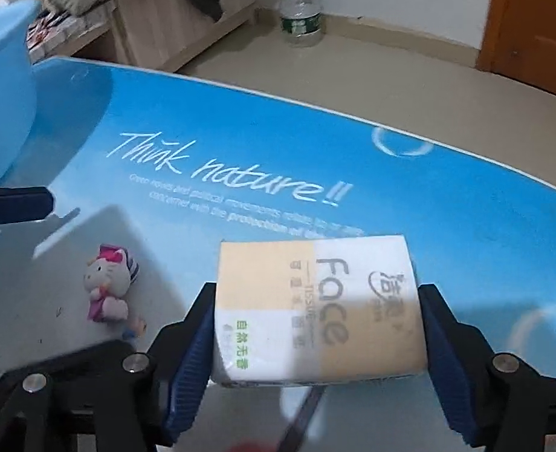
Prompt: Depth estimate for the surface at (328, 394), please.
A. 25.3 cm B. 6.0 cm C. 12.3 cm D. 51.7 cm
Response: C

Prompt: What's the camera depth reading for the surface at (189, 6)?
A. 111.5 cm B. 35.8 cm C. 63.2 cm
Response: A

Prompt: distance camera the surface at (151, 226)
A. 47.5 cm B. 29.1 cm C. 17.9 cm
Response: C

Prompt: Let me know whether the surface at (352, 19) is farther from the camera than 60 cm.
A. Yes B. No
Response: A

